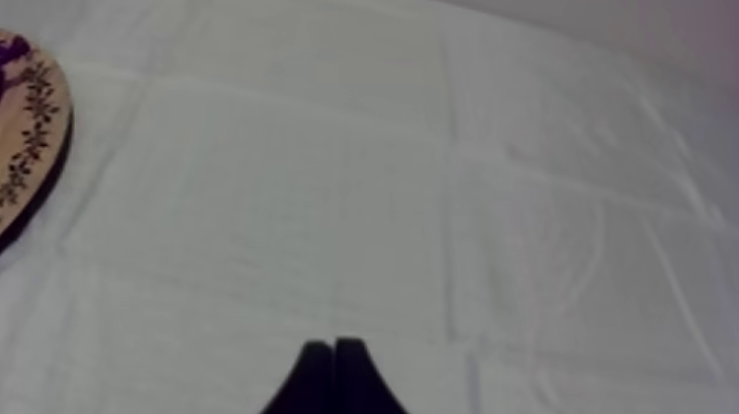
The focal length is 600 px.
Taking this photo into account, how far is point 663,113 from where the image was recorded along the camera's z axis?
582 mm

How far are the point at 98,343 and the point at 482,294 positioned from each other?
0.221 metres

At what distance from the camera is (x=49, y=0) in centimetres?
45.7

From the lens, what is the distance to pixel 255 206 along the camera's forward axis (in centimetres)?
35.2

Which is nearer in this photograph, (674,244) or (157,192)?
(157,192)

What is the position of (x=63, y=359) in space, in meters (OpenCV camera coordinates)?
(-0.146, 0.073, 0.249)

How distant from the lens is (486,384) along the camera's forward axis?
31.2 cm

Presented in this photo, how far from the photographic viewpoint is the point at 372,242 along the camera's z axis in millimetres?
359

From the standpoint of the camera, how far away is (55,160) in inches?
12.65

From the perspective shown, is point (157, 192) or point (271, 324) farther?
point (157, 192)

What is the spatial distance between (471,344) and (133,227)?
0.203m

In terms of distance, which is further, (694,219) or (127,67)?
(694,219)

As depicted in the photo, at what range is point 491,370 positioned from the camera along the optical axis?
319mm

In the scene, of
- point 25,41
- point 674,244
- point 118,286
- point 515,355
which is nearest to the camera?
point 118,286

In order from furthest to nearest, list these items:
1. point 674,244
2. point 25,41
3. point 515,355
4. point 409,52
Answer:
point 409,52 → point 674,244 → point 25,41 → point 515,355

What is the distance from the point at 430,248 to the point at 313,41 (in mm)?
231

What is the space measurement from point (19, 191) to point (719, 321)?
1.613 feet

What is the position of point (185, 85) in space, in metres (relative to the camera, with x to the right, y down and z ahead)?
(-0.135, -0.090, 0.415)

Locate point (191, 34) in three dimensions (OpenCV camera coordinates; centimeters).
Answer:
(-14.7, -14.4, 46.2)

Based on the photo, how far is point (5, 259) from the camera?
27.4 centimetres

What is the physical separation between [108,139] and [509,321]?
277 millimetres

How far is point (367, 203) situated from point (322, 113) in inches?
3.53

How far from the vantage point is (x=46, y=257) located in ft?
0.931
